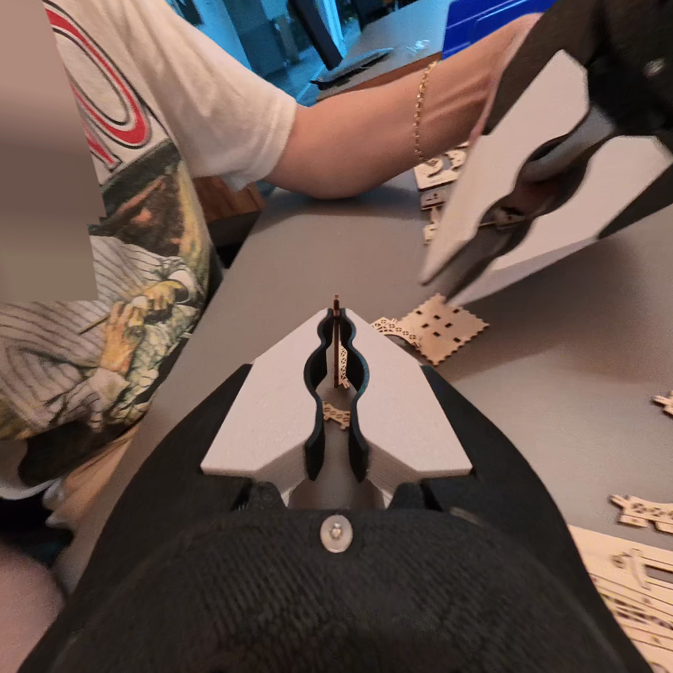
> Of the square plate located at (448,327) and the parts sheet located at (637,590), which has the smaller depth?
parts sheet
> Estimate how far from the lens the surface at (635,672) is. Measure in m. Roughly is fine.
0.04
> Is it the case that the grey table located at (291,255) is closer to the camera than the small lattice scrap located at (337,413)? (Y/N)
N
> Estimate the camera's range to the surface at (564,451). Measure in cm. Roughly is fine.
13
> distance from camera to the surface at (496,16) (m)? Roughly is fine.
0.28
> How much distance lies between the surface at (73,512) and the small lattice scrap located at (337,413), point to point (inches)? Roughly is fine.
11
